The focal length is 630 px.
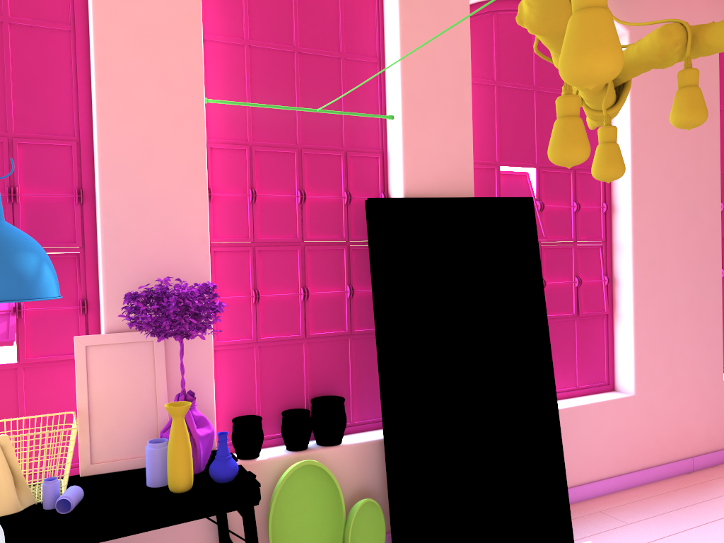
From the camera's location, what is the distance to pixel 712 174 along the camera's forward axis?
17.4 ft

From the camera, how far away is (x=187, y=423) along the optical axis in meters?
2.96

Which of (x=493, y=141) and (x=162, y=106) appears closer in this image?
(x=162, y=106)

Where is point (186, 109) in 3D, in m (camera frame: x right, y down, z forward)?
(-0.93, -0.90, 3.33)

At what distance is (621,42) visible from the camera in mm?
4893

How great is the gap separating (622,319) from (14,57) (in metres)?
4.47

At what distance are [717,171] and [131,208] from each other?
474 cm

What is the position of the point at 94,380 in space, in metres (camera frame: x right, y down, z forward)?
(-1.32, 0.50, 3.10)

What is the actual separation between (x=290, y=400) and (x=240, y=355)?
43 centimetres

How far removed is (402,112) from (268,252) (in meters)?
1.22

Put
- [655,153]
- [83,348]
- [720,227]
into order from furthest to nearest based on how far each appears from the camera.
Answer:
[720,227], [655,153], [83,348]

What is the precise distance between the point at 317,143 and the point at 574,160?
2.58 metres

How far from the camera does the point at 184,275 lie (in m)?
3.34

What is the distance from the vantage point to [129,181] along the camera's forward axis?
3210 mm

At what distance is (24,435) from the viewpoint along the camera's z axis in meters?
2.64

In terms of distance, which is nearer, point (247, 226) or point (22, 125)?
point (22, 125)

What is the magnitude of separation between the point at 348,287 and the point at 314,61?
56.1 inches

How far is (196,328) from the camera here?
3.02 metres

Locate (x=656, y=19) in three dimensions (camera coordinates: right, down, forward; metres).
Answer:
(2.33, -2.05, 4.97)

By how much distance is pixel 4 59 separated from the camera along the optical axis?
3.14m

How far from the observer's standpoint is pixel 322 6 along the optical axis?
3.92 meters

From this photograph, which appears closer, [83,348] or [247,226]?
[83,348]

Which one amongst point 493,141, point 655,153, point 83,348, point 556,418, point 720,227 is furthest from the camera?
point 720,227
